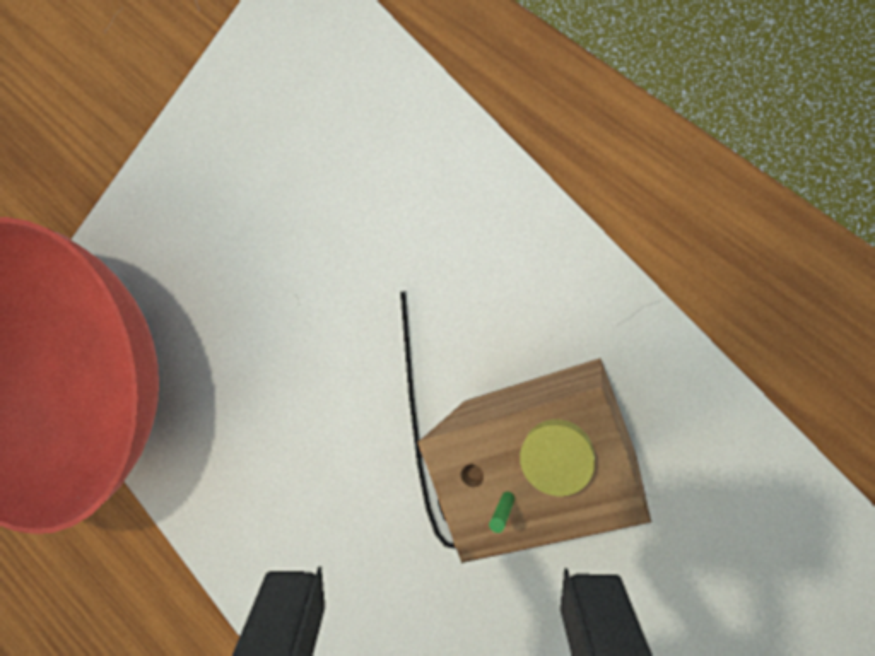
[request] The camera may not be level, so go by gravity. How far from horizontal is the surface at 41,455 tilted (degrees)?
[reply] 42 degrees
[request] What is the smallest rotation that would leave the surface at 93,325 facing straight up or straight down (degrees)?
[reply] 0 degrees
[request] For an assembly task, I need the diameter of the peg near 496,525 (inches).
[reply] 0.2 inches
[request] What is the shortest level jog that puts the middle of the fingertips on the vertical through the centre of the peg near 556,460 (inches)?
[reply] 0.9 inches
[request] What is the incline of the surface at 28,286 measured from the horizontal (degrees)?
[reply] 40 degrees
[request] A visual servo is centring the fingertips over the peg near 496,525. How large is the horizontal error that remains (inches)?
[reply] 0.4 inches
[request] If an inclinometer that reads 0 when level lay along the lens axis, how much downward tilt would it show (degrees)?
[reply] 72 degrees
